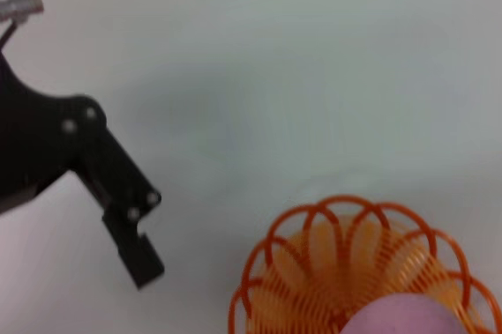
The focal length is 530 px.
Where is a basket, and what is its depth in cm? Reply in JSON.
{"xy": [346, 260], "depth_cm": 29.2}
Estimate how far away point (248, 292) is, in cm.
29.8
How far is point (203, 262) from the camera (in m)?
0.321
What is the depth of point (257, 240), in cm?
32.5
